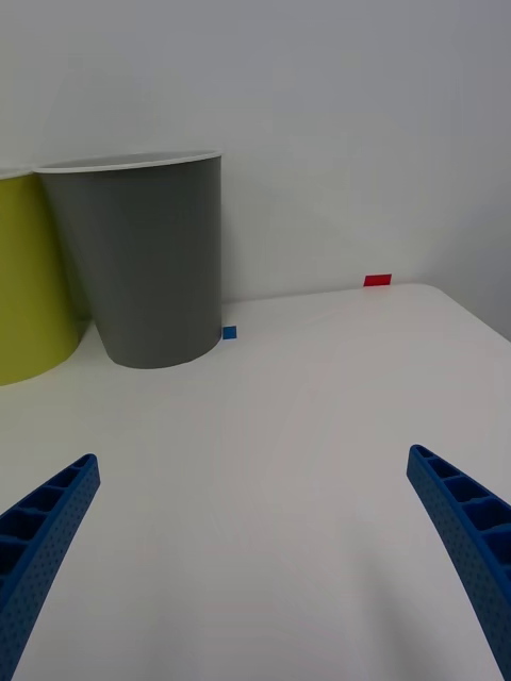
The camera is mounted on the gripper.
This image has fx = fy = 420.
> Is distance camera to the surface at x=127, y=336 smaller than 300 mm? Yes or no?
no
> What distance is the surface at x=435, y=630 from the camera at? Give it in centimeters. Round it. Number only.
23
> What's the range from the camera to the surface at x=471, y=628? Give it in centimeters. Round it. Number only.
23
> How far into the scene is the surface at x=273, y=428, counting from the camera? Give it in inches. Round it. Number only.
15
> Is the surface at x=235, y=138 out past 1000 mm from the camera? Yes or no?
no
